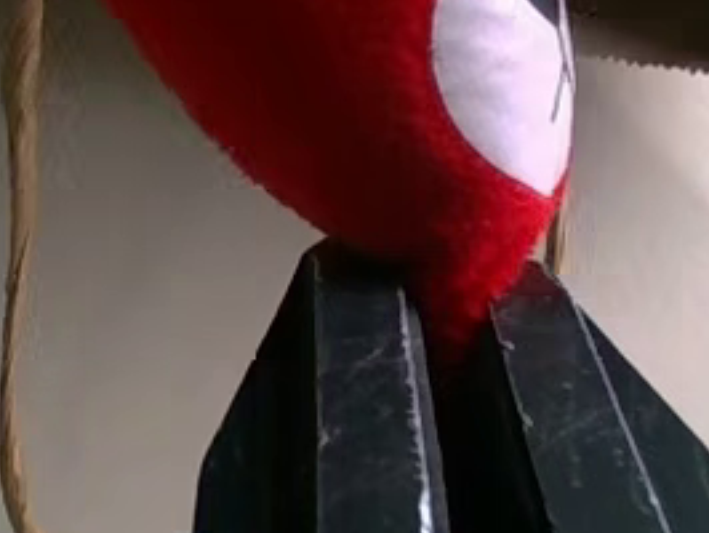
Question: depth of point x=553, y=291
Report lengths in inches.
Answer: 3.2

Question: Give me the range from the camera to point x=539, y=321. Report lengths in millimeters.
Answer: 77

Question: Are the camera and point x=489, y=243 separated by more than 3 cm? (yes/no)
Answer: yes

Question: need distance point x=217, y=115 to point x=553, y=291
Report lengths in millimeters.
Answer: 28

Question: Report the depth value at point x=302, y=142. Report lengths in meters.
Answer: 0.075

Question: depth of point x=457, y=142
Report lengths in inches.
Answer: 2.9

